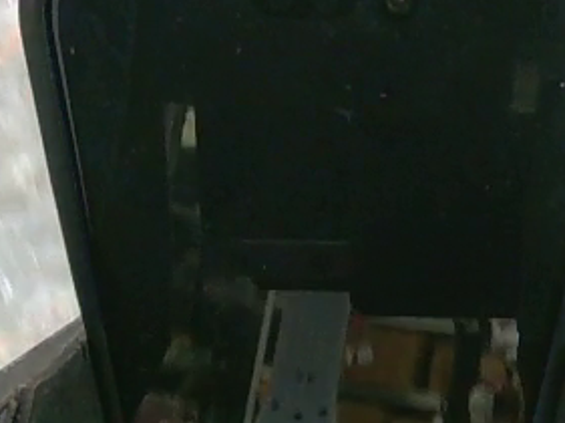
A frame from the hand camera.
(1) Report the depth value at point (553,13). No need to be exact.
Solution: ~4 inches
(2) Estimate depth: point (11,61). No need to be exact.
Solution: ~14 inches
(3) What's the camera depth reading for point (246,295)? No need to be exact.
Solution: ~4 inches
(4) Which of point (447,119) and point (531,421) is at the front, depth-wise?
Solution: point (447,119)
(5) Distance from point (137,83) to point (11,61)? No need to be exact.
Solution: ~11 inches
(6) Give the depth of point (137,83) relative to the camera. No need to be exact.
Solution: ~4 inches
(7) what depth is point (306,218) at
No need to be exact.
Solution: ~4 inches
